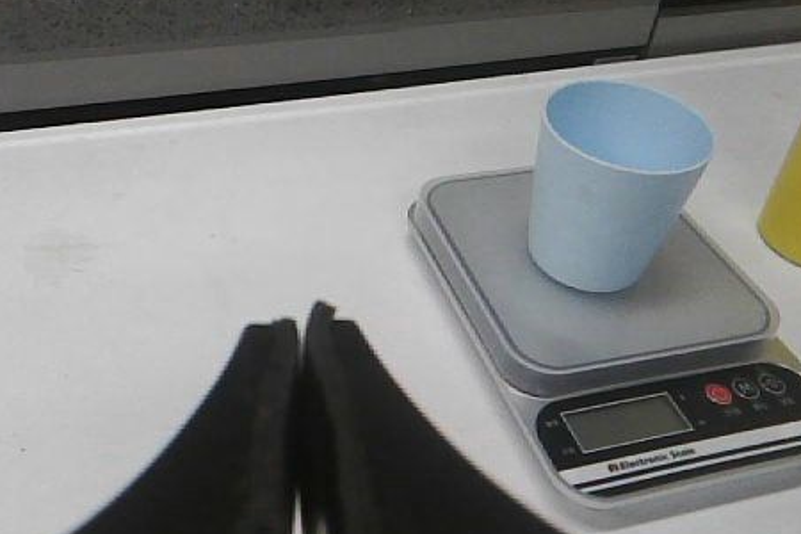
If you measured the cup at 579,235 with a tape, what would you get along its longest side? About 10.1 centimetres.
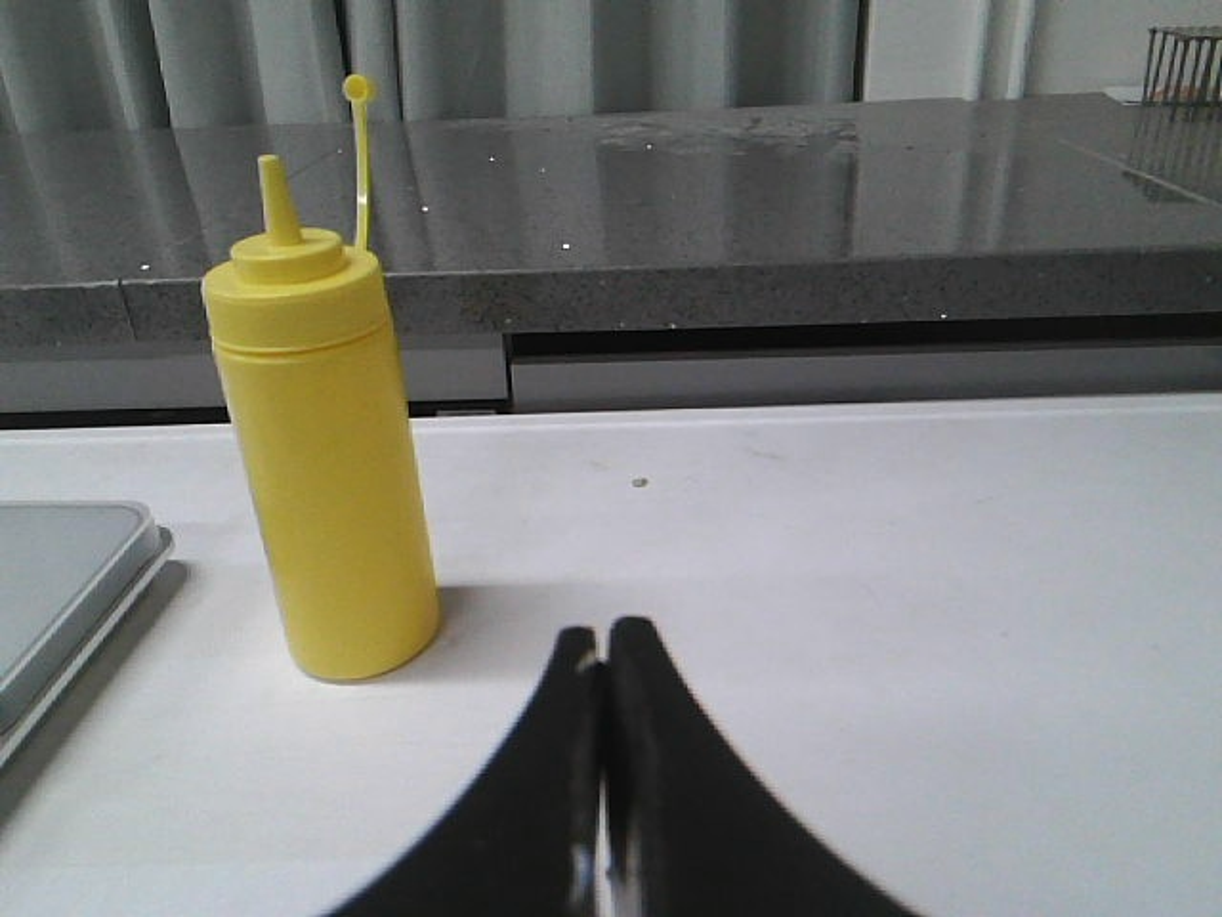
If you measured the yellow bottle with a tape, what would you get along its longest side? About 19.5 centimetres.
